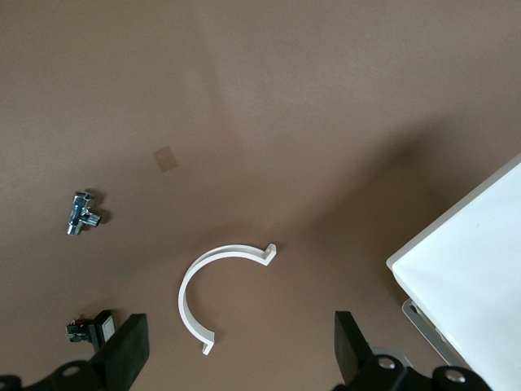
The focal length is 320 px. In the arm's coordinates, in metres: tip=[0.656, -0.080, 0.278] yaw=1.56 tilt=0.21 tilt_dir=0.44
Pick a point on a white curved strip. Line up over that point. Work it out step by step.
White curved strip: pixel (256, 254)
Where the gripper would land: (236, 189)
Offset right in the image ≈ 0.023 m
Offset up in the image ≈ -0.093 m
Image right, in the arm's axes = (cos(yaw), sin(yaw)) = (cos(1.56), sin(1.56)) = (0.011, 1.000)
Image up, in the arm's axes = (-sin(yaw), cos(yaw)) = (-1.000, 0.011)
Move = offset right × image right + offset up × image up = 0.023 × (0.011, 1.000) + (-0.093) × (-1.000, 0.011) = (0.093, 0.022) m
New position = tip + move = (0.656, -0.080) + (0.093, 0.022) = (0.749, -0.058) m
Distance to move = √(0.093² + 0.022²) = 0.096 m
Already lined up (within 0.02 m)? 0.096 ≥ 0.02, so no
